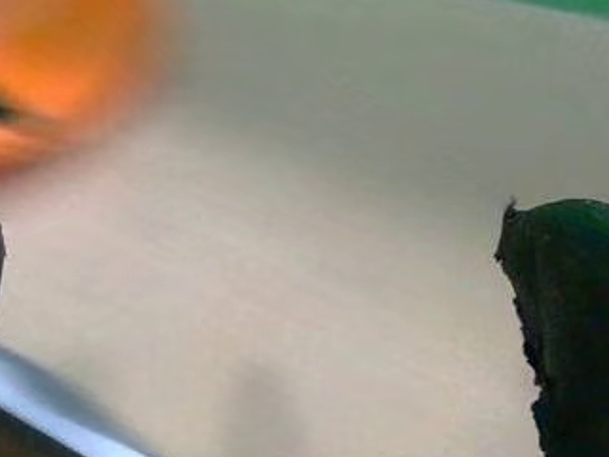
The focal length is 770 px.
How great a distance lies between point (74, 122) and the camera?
0.29 meters

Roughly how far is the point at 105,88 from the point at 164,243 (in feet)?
0.30

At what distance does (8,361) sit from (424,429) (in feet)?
0.38

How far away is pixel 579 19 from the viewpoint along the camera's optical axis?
1.239ft

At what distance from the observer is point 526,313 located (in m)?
0.10

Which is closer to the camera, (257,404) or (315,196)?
(257,404)

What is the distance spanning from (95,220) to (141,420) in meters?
0.08

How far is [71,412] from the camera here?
7.99 inches

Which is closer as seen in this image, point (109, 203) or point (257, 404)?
point (257, 404)

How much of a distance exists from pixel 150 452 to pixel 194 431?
1.2 centimetres

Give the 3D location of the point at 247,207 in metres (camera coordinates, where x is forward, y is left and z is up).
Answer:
(0.266, 0.020, 0.007)

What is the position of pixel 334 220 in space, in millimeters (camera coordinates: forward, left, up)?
(263, -10, 3)

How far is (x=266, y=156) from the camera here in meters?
0.29

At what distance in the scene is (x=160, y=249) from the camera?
248 millimetres

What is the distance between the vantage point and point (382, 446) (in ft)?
0.67

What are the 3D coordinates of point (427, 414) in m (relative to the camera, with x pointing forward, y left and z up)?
(0.210, -0.031, -0.048)

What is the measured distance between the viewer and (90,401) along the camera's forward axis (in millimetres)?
206

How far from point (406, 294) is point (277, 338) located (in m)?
0.04

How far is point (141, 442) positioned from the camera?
0.20 meters

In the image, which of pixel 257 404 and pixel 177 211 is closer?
pixel 257 404

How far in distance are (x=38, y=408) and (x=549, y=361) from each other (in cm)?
15.1
